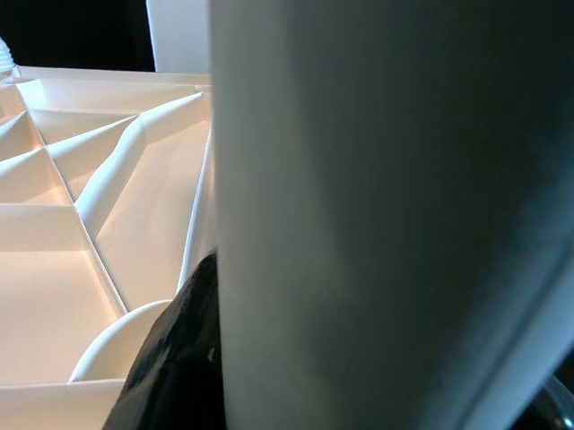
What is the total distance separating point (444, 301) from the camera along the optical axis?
6.2cm

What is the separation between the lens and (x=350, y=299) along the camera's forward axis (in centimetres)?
6.4

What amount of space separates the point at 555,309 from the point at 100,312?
148 mm

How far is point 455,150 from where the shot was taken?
5.5 centimetres

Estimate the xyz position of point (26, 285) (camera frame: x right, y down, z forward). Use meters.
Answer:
(-0.116, 0.033, 0.158)

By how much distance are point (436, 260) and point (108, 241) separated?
0.578 ft

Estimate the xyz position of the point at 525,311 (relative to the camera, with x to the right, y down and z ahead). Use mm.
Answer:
(44, 19, 66)

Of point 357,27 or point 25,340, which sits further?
point 25,340

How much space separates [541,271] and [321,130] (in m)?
0.046

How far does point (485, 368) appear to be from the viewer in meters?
0.068

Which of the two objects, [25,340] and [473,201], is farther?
[25,340]

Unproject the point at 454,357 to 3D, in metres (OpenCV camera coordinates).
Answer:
(0.031, 0.027, 0.066)

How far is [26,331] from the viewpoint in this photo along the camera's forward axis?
0.132 metres

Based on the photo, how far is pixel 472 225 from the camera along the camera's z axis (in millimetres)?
57

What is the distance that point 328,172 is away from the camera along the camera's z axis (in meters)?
0.061

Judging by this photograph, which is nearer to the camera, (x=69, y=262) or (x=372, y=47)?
(x=372, y=47)

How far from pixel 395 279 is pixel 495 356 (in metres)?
0.027

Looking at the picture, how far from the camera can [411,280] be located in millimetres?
61

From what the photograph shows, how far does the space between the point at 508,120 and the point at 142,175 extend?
0.798ft

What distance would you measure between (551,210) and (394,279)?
2.7cm

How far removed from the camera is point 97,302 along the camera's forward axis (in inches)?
5.84
